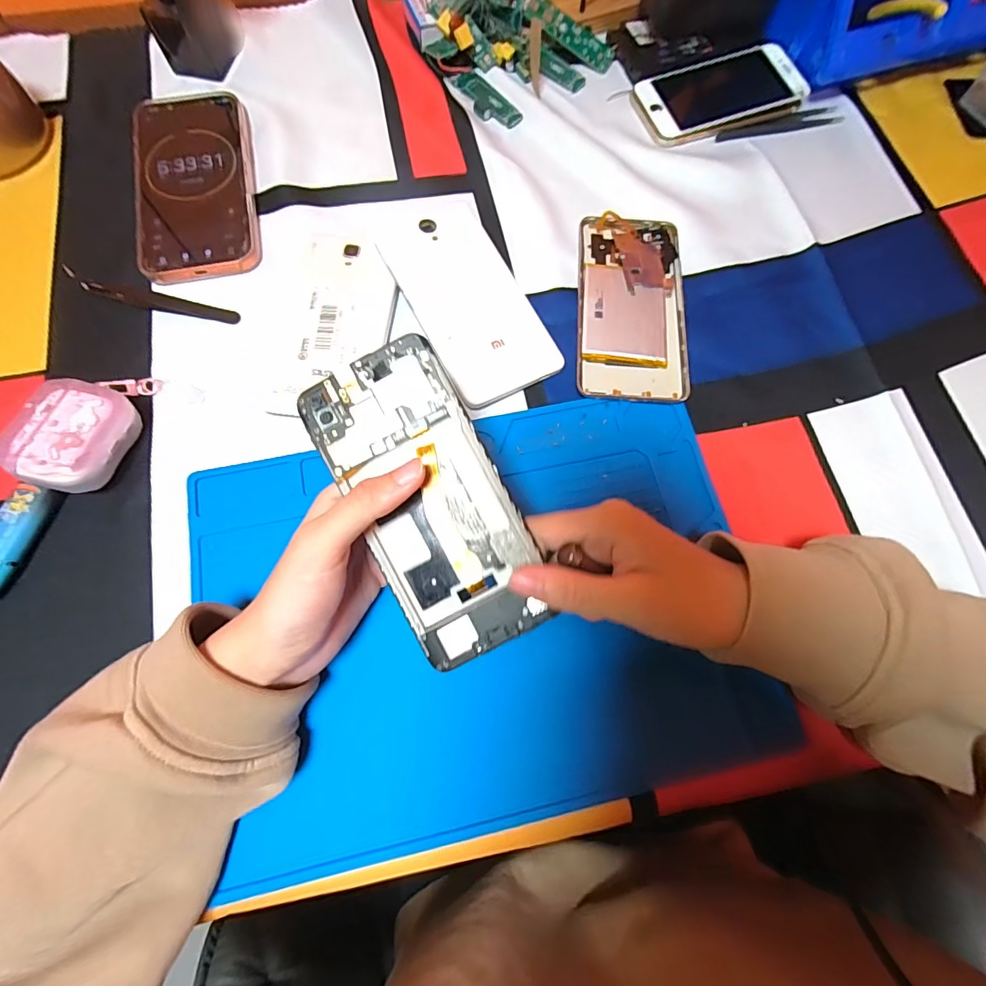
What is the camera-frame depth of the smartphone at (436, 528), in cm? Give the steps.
Edge pixels: (356, 361), (502, 643)
True size across the view ≈ 15.1 cm
Size in pixels = sqrt((502 - 356)^2 + (643 - 361)^2) = 318 px
Focal length ≈ 460 px
Depth = focal length * true size / size in pixels = 460 * 15.1 / 318 = 21.8 cm
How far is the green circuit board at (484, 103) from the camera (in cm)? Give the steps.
Edge pixels: (455, 74), (513, 128)
True size across the view ≈ 6.6 cm
Size in pixels = sqrt((513 - 455)^2 + (128 - 74)^2) = 79 px
Depth = focal length * true size / size in pixels = 460 * 6.6 / 79 = 38.4 cm
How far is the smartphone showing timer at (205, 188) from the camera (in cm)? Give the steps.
Edge pixels: (197, 95), (197, 281)
True size across the view ≈ 13.8 cm
Size in pixels = 281 - 95 = 186 px
Depth = focal length * true size / size in pixels = 460 * 13.8 / 186 = 34.1 cm
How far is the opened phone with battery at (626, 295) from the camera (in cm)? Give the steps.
Edge pixels: (633, 219), (633, 399)
True size across the view ≈ 12.8 cm
Size in pixels = 399 - 219 = 180 px
Depth = focal length * true size / size in pixels = 460 * 12.8 / 180 = 32.7 cm
